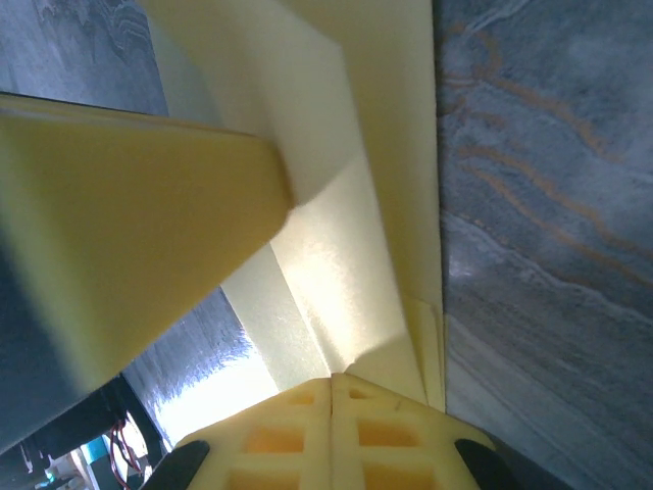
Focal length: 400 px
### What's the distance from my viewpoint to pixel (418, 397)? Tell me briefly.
The camera sees pixel (418, 397) at a depth of 7.5 cm.

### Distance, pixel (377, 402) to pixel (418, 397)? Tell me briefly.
Pixel (377, 402) and pixel (418, 397) sit about 0.8 cm from each other.

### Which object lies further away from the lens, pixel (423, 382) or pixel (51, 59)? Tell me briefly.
Seen from the camera, of pixel (423, 382) and pixel (51, 59) the further one is pixel (51, 59).

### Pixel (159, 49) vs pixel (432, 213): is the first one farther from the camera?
Yes

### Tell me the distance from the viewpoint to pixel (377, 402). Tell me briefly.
The estimated depth of pixel (377, 402) from the camera is 7.7 cm.

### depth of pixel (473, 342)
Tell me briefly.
From the viewpoint of this photo, pixel (473, 342) is 6.3 cm away.

